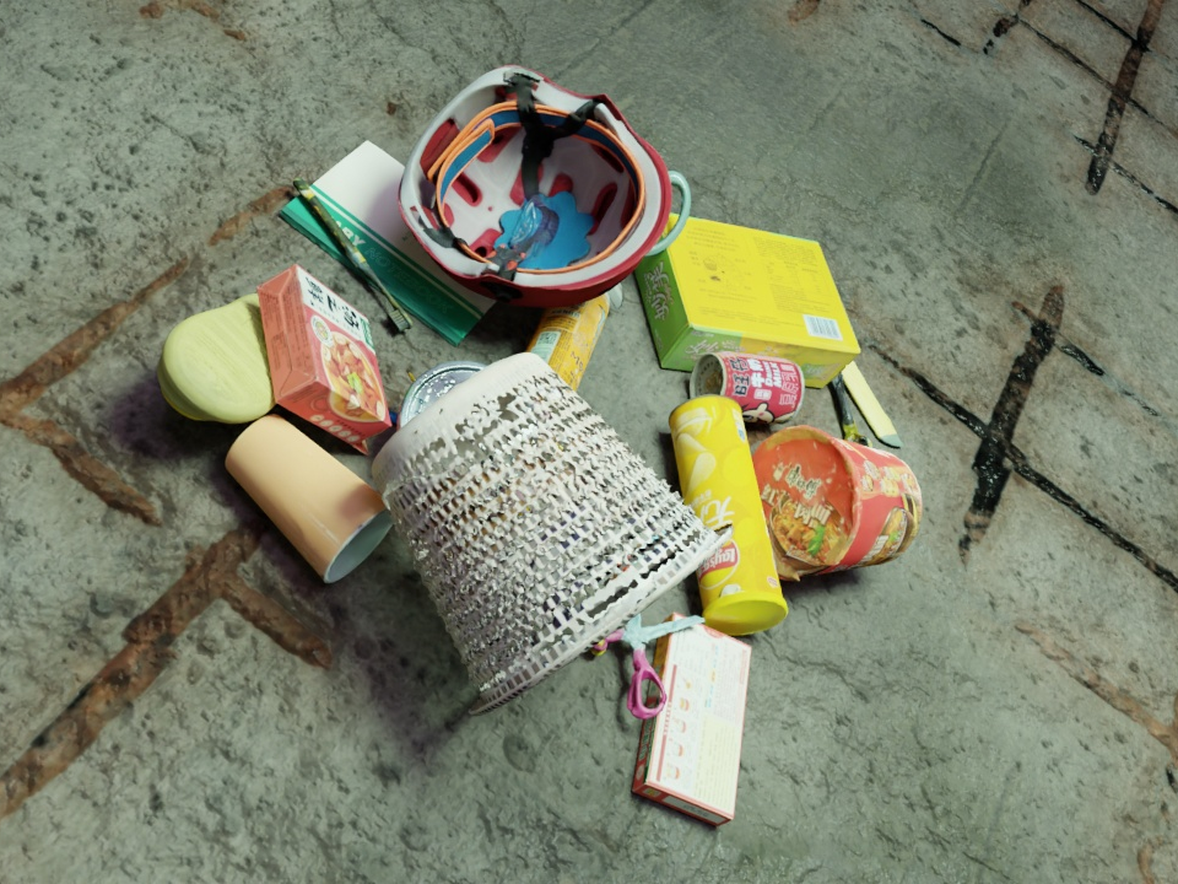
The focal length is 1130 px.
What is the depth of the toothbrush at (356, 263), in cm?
103.9
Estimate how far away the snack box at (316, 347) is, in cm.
91.1
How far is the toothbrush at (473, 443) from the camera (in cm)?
97.9
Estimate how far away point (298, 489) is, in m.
0.823
